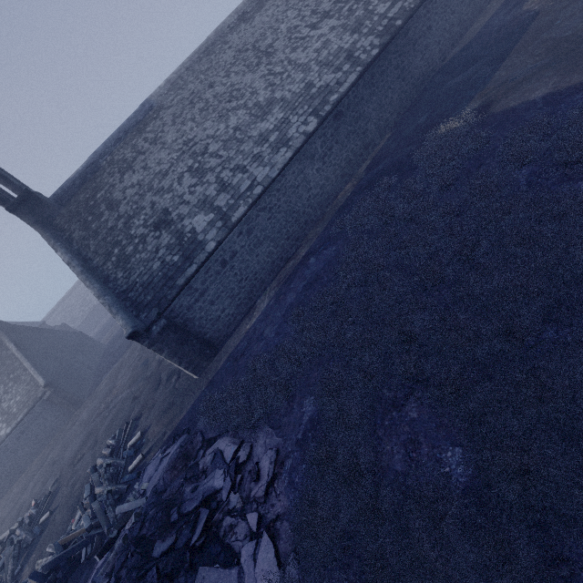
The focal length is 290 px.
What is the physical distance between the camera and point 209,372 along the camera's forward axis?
11.7m

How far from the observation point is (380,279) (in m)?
7.41

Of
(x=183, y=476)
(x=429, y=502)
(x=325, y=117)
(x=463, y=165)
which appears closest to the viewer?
(x=429, y=502)

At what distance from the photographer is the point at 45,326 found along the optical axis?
47.8m

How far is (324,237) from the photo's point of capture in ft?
39.4

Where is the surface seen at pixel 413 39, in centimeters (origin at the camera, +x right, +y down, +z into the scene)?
(587, -1216, 1407)

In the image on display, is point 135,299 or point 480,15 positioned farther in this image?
point 480,15

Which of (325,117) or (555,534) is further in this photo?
(325,117)

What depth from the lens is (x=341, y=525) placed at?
4.43m

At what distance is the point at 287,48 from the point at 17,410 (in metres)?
31.9

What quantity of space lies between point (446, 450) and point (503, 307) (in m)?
2.48

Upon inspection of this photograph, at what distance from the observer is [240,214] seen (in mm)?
11797

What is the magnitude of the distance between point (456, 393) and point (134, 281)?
11.6 m

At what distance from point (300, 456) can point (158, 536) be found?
3.92 metres

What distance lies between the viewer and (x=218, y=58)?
15.4 meters

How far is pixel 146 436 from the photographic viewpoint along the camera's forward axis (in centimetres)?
1205

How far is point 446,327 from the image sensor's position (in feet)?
17.5

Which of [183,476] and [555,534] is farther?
[183,476]

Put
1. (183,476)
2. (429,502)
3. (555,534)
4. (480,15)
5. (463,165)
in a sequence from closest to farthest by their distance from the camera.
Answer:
(555,534)
(429,502)
(183,476)
(463,165)
(480,15)

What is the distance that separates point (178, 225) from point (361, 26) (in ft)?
42.0

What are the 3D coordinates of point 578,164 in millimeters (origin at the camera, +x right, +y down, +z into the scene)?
(5565, -2461, 5645)

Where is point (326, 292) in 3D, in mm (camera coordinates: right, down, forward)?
(1049, 41, 8719)

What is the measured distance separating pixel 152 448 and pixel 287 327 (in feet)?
23.3
